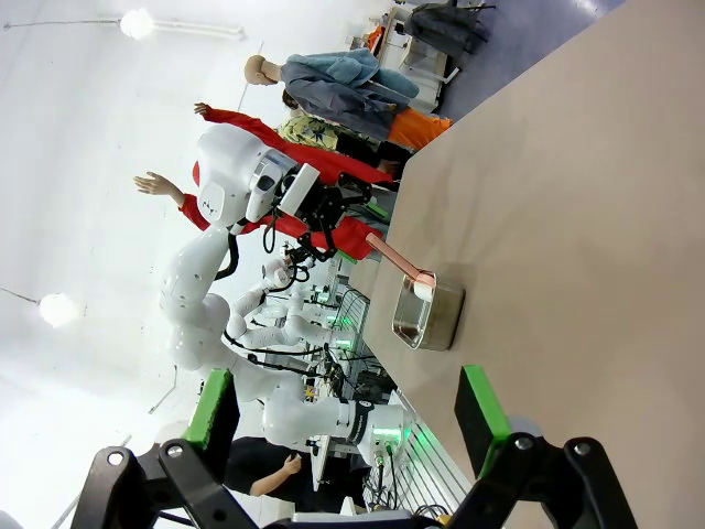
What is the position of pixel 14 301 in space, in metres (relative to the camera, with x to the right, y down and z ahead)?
(-4.304, 0.386, 3.759)

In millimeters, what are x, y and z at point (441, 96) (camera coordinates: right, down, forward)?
(1066, -2129, 4495)

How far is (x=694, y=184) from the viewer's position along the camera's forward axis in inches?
9.08

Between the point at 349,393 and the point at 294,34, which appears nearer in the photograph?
the point at 349,393

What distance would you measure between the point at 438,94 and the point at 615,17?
15.200ft

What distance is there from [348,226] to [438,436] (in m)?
1.250

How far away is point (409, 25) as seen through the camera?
357.5cm

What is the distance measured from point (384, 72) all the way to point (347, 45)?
11.263 feet

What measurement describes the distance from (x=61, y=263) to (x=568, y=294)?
17.353 ft

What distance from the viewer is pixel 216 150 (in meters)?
0.626

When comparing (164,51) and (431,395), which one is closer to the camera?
(431,395)

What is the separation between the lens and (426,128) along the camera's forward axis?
2.189 metres

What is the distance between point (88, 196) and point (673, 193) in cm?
524.2

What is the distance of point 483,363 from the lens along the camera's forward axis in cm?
50.8

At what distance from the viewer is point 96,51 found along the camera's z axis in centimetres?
378.8

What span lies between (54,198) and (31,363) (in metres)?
2.076

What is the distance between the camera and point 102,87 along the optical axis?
3.931m

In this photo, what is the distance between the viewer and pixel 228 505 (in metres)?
0.078

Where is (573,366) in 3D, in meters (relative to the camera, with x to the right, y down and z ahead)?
(0.212, 0.092, 0.340)

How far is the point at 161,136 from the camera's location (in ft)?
14.248

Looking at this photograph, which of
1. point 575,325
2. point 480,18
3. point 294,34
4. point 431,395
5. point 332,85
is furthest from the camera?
point 294,34

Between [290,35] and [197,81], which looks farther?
[290,35]

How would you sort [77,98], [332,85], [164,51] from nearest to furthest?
[332,85], [77,98], [164,51]
